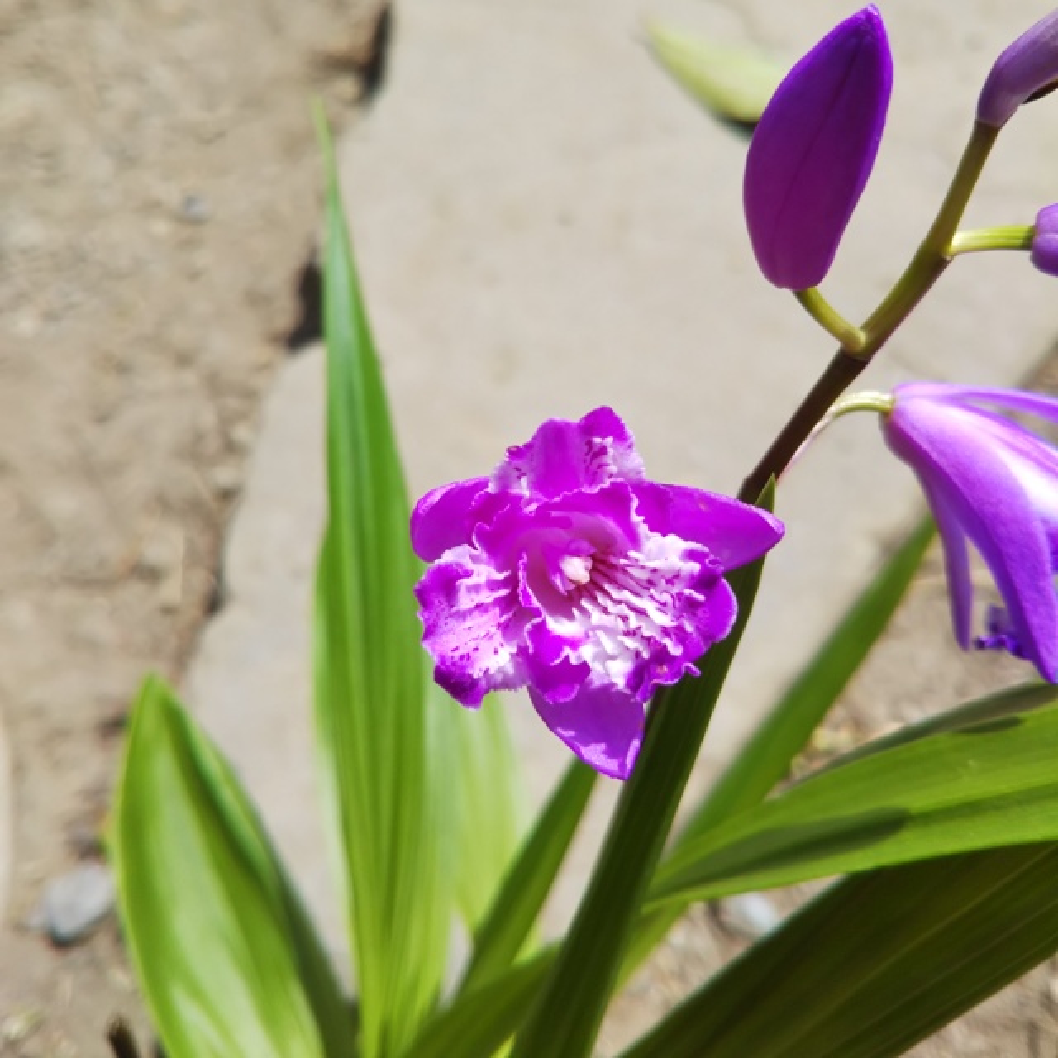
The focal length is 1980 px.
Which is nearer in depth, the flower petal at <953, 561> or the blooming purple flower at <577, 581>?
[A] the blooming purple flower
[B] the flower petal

A

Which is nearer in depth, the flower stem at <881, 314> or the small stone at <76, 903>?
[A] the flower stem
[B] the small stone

A

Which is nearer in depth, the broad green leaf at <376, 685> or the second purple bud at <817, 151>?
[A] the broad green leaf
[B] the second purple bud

B

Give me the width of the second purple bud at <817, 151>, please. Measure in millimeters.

14 mm

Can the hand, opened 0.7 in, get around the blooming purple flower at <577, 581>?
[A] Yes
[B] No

B

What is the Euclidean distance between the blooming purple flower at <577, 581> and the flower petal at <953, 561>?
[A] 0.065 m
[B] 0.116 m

A

